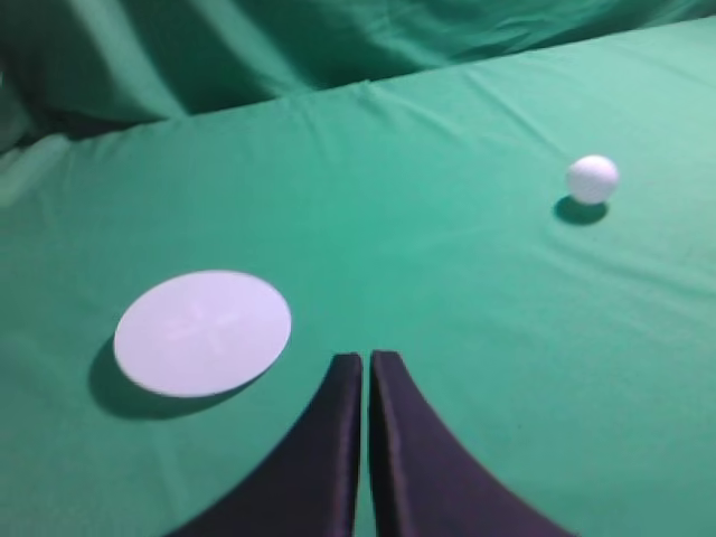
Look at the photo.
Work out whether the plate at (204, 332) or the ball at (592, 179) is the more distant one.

the ball

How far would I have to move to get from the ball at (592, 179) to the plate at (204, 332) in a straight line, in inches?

12.9 in

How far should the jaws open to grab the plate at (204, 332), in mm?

120 mm

